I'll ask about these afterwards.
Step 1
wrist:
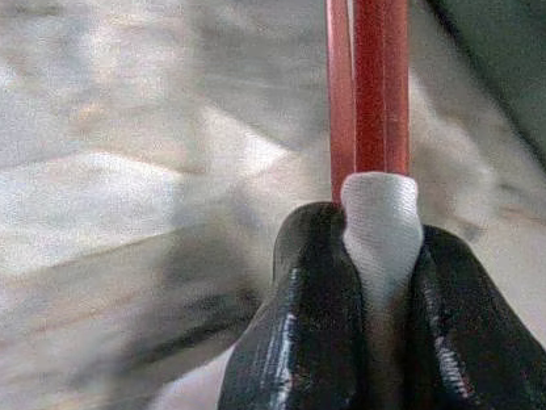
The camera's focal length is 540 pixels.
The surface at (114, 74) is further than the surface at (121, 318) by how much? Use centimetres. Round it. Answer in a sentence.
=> The surface at (114, 74) is farther from the camera than the surface at (121, 318) by 14 cm.
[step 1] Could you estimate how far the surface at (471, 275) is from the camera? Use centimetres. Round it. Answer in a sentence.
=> The distance between the lens and the surface at (471, 275) is 7 cm.
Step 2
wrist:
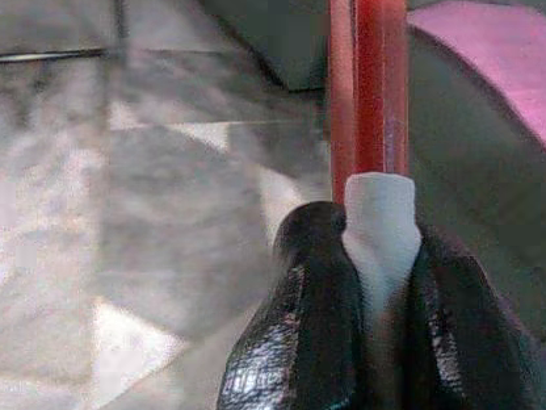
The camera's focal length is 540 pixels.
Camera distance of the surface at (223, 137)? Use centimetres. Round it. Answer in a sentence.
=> Measured from the camera, the surface at (223, 137) is 120 cm away.
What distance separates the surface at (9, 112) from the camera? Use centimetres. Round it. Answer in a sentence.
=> The estimated depth of the surface at (9, 112) from the camera is 109 cm.
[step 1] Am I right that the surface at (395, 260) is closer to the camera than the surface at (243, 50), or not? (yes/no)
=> Yes.
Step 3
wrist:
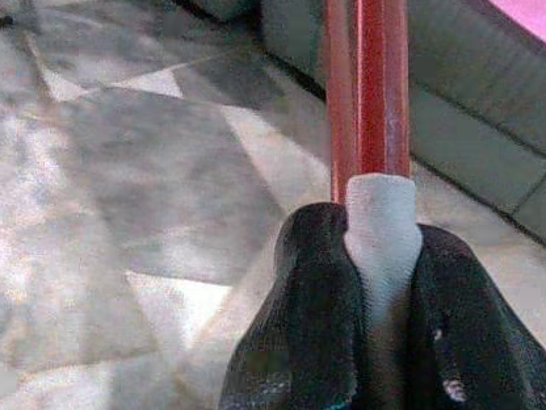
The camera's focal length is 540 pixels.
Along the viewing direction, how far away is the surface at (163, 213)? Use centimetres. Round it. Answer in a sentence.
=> The range from the camera to the surface at (163, 213) is 94 cm.
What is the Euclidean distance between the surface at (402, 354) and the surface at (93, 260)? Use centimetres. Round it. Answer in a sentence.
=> In the real scene, the surface at (402, 354) and the surface at (93, 260) are separated by 85 cm, point to point.
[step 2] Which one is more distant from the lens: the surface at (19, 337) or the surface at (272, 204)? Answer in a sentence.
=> Between the surface at (19, 337) and the surface at (272, 204), the object deeper in the scene is the surface at (272, 204).
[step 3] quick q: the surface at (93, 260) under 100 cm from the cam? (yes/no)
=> Yes.
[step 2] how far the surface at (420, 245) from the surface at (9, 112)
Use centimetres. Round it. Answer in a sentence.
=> The surface at (420, 245) and the surface at (9, 112) sit about 116 cm from each other.
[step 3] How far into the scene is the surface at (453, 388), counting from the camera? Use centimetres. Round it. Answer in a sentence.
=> The surface at (453, 388) appears at a camera distance of 6 cm.
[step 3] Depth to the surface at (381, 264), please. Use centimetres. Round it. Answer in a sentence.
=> The surface at (381, 264) lies at roughly 8 cm from the camera.
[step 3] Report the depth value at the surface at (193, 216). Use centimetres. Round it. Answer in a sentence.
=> Measured from the camera, the surface at (193, 216) is 95 cm away.
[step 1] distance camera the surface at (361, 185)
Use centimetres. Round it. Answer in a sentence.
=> The surface at (361, 185) lies at roughly 8 cm from the camera.
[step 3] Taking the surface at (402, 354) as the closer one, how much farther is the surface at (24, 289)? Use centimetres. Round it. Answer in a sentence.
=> Subtracting the depth of the surface at (402, 354) from that of the surface at (24, 289) gives 74 cm.
